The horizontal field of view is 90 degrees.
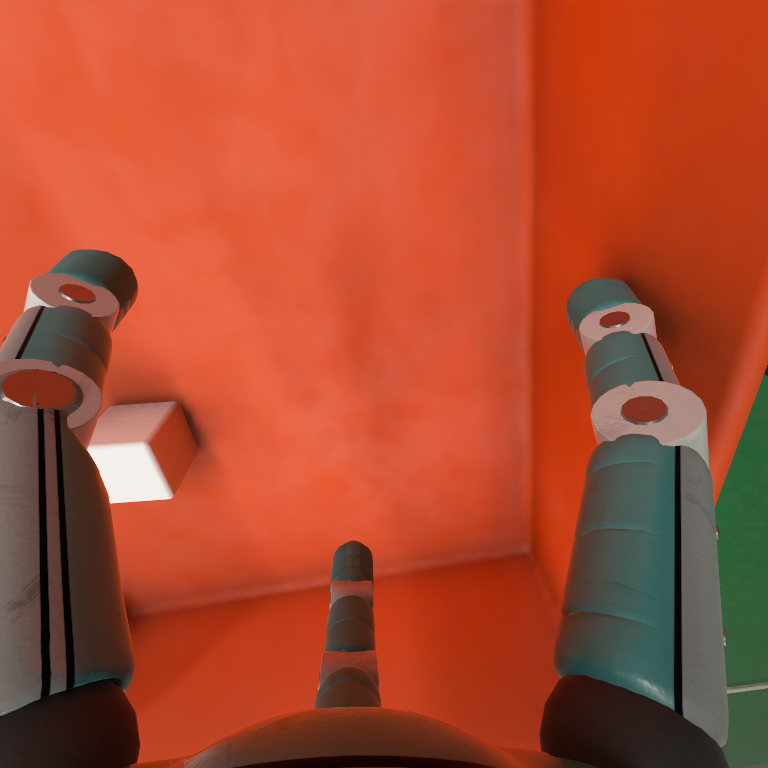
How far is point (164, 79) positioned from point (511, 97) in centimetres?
13.5

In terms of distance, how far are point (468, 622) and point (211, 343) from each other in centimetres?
25.0

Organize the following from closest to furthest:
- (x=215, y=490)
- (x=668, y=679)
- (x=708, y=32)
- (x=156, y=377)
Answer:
(x=668, y=679)
(x=708, y=32)
(x=156, y=377)
(x=215, y=490)

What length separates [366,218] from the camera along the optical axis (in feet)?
0.571

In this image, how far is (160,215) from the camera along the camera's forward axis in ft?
0.557

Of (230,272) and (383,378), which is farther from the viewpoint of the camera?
(383,378)

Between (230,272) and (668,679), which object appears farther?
(230,272)

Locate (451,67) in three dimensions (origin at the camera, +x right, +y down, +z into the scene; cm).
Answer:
(2.6, -12.2, 14.7)

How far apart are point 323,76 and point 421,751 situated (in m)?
0.189

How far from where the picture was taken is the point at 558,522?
22.5cm

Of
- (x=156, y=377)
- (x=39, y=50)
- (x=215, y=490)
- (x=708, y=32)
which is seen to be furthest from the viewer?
(x=215, y=490)

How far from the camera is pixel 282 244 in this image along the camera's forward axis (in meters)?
0.178

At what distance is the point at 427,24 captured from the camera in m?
0.141

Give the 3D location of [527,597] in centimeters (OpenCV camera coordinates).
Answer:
(10.3, 15.3, 27.4)

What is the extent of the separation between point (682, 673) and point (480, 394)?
0.616 ft

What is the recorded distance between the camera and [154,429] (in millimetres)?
196

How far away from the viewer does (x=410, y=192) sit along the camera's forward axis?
16.9cm

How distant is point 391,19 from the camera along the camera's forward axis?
13.9 centimetres

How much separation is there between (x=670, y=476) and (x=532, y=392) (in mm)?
169

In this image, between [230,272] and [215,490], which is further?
[215,490]

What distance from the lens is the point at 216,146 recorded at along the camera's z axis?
157 millimetres

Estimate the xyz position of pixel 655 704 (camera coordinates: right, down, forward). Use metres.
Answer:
(0.030, 0.035, 0.042)

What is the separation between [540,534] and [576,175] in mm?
230
